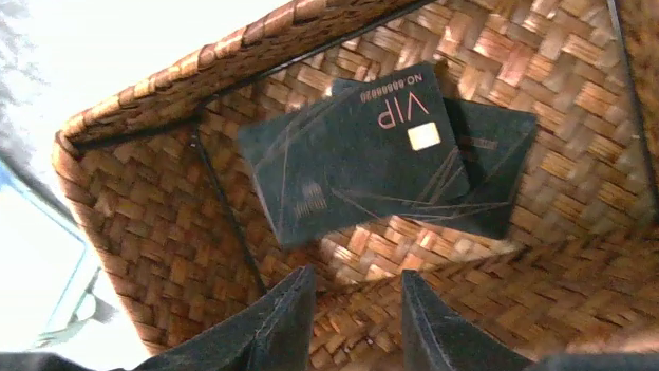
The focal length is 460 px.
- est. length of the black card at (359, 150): 8.8 cm
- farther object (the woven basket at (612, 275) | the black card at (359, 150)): the black card
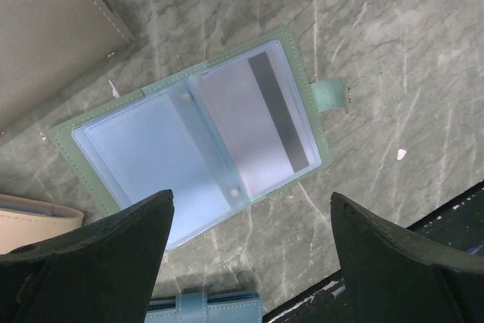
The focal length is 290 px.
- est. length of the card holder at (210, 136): 16.0 cm
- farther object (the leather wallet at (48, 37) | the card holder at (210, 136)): the card holder
